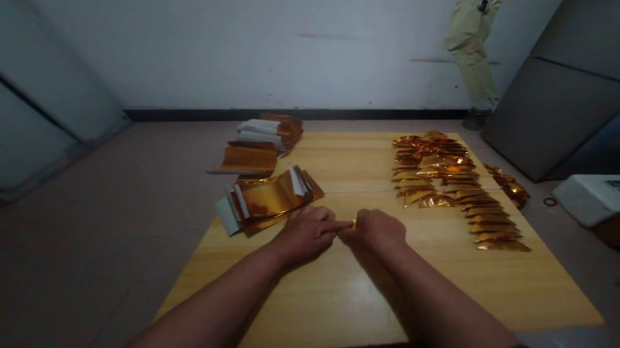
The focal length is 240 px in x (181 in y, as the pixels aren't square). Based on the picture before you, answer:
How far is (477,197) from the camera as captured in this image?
1.481 feet

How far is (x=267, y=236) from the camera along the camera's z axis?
1.555ft

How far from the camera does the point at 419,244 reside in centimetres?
40.3

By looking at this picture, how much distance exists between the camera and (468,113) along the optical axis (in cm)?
142.8

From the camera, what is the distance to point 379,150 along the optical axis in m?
0.614

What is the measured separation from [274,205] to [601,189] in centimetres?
135.8

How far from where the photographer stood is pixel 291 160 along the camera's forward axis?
623mm

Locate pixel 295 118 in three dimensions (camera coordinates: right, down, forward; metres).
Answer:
(-0.040, -0.201, 0.650)

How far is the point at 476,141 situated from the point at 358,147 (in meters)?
1.199

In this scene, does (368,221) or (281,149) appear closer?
(368,221)

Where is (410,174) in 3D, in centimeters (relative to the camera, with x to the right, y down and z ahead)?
(22.9, 0.5, 51.7)

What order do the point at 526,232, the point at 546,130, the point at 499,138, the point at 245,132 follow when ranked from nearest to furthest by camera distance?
1. the point at 526,232
2. the point at 245,132
3. the point at 546,130
4. the point at 499,138

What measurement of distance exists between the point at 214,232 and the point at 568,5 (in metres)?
1.628

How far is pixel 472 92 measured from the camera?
4.698 feet

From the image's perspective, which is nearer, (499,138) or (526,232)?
(526,232)

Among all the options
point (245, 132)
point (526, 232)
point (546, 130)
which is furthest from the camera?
point (546, 130)

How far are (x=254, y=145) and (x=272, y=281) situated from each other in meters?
0.391

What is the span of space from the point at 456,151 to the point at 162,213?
1.451m

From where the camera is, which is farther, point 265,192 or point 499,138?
point 499,138

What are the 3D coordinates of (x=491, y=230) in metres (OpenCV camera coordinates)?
(0.331, 0.144, 0.391)

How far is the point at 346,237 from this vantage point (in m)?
0.410

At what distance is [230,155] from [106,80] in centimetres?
181.0

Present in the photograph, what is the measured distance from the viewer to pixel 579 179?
2.757ft
